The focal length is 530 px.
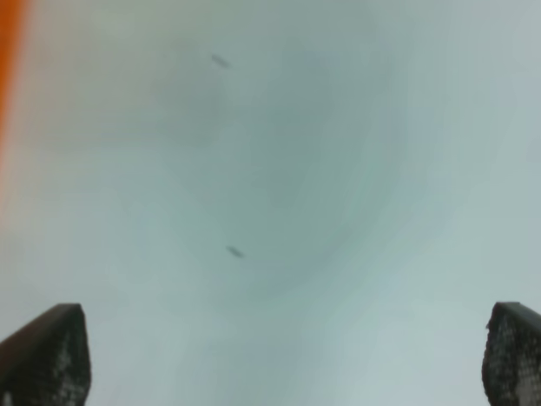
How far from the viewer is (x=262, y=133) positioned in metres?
0.329

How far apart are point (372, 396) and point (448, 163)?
15.8cm

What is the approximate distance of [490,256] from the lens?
340mm

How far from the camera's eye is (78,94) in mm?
324

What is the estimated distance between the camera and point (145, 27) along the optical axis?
0.322m

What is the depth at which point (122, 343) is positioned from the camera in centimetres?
33.8

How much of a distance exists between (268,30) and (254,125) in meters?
0.058

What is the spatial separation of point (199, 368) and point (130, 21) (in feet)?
0.721

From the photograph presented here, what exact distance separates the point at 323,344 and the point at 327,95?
0.521 feet

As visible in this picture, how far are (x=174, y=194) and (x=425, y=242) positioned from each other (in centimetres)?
16.2

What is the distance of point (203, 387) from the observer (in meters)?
0.342

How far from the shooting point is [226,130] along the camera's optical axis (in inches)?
12.92

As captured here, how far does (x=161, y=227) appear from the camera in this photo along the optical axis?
13.07 inches

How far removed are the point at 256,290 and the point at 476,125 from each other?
0.565ft

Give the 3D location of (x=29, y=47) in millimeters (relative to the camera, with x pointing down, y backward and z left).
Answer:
(-93, -321, 145)

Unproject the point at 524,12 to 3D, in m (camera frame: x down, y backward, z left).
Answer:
(-0.117, -0.328, -0.155)

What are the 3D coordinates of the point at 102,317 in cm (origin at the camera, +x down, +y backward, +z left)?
(7.2, -33.6, 10.6)

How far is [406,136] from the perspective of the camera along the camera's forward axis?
33.2 cm
